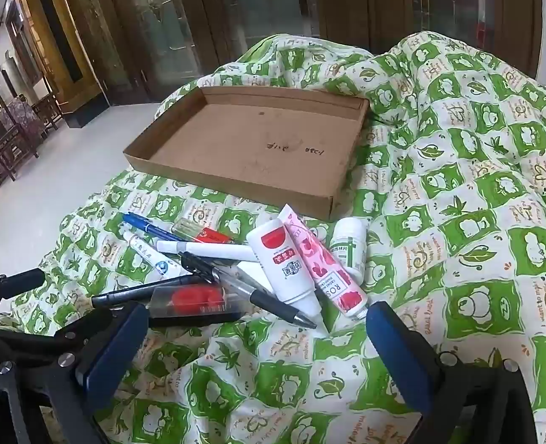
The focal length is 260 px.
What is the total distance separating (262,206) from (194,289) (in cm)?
11.7

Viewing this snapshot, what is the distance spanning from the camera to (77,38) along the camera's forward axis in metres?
1.507

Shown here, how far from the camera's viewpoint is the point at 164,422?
0.132 metres

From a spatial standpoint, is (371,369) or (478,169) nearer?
(371,369)

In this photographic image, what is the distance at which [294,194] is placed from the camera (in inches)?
9.41

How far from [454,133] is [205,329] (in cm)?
29.7

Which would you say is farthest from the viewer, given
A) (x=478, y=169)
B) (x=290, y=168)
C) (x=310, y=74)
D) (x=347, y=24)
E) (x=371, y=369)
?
(x=347, y=24)

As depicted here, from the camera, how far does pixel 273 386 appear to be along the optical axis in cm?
16.4

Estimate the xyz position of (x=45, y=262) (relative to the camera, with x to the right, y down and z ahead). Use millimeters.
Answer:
(-314, 54, 253)

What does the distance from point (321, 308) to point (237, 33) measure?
1441 mm

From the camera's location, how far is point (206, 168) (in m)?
0.326

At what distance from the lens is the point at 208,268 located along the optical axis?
0.216m

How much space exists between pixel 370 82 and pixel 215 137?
9.36 inches

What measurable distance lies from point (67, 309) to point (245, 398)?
21.6 cm

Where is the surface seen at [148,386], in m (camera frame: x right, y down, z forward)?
(-0.099, 0.133, 0.161)

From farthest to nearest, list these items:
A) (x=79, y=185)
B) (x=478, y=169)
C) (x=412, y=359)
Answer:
(x=79, y=185) → (x=478, y=169) → (x=412, y=359)

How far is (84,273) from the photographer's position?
9.51 inches

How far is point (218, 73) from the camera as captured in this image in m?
0.421

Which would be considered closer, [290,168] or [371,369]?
[371,369]

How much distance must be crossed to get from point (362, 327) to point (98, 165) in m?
1.820

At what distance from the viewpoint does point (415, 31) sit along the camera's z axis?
2.364 feet

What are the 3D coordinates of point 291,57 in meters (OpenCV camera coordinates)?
(0.034, -0.265, 0.357)

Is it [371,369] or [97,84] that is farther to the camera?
[97,84]
